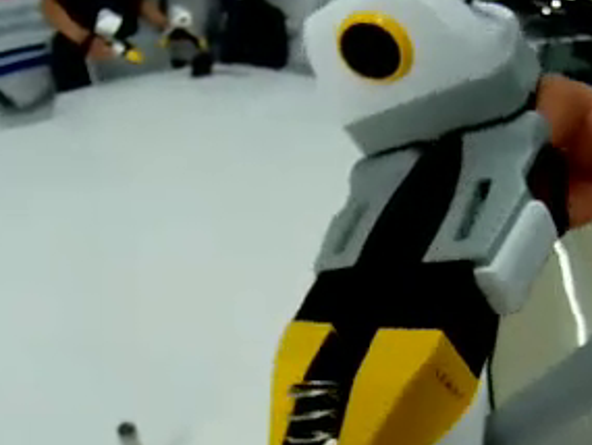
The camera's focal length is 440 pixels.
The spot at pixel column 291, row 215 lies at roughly 58 cm from the camera.
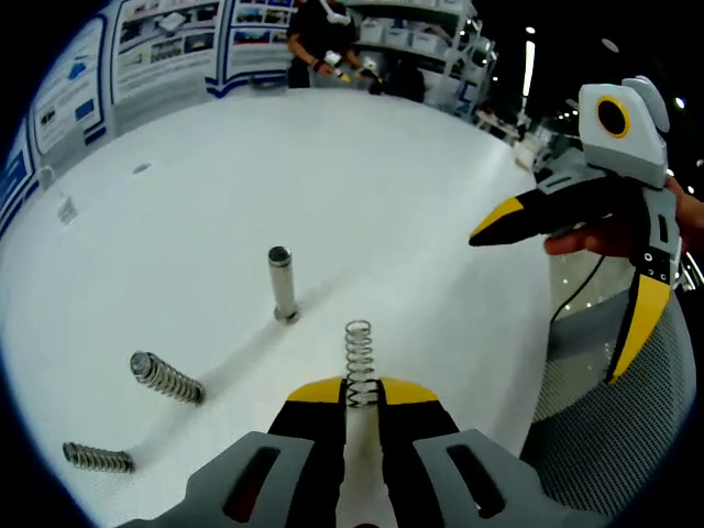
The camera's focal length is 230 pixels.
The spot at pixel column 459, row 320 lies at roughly 17 cm from the camera.
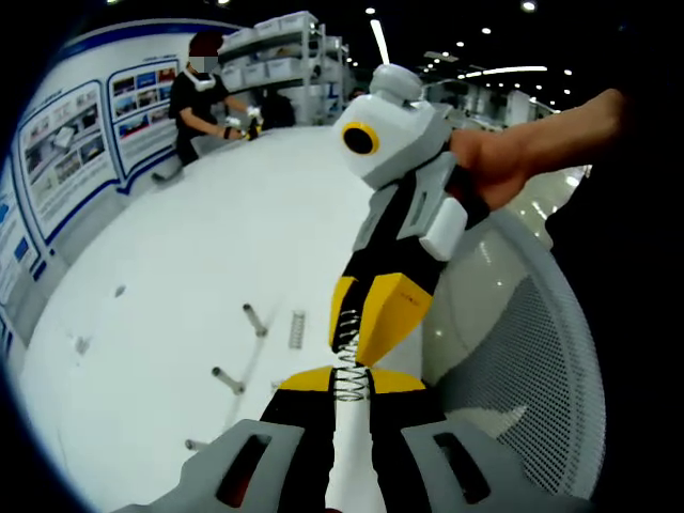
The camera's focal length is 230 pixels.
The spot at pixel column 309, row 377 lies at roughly 9 cm from the camera.
